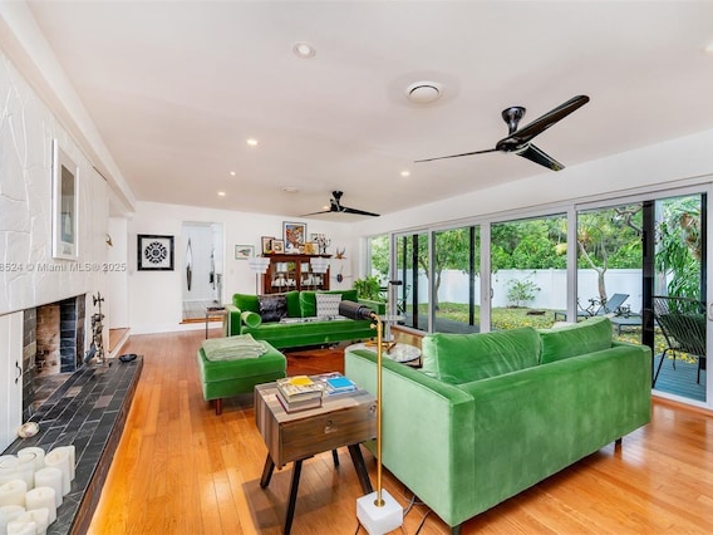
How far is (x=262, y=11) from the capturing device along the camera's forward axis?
1609 millimetres

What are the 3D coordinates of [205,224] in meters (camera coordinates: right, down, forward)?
(-3.18, -0.92, 7.25)

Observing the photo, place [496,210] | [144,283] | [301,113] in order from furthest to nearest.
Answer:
[144,283], [496,210], [301,113]

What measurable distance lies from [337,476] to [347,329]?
3.12 m

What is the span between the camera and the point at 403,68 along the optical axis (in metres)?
2.03

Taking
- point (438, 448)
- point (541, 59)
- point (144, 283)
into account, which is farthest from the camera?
point (144, 283)

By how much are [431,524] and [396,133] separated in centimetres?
279

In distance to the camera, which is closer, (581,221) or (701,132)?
(701,132)

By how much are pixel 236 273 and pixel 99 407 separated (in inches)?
203

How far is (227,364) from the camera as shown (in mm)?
2991

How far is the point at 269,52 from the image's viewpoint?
1.90 meters

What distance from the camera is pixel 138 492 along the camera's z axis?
195 cm

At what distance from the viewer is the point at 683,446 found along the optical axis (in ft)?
7.76

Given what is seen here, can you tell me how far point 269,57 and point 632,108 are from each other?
264 cm

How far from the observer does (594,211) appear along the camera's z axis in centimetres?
384

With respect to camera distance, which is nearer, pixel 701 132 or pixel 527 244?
pixel 701 132

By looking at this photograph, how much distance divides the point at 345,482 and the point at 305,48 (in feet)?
8.22

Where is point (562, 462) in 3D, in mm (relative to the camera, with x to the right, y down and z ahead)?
(1164, 1098, 1870)

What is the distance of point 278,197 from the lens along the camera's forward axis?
229 inches

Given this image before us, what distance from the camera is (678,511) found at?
1.73 m

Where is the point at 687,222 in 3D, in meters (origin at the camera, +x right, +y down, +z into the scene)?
(3.14, -0.42, 3.12)

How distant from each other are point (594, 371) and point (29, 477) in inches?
110

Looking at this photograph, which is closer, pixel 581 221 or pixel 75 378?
pixel 75 378
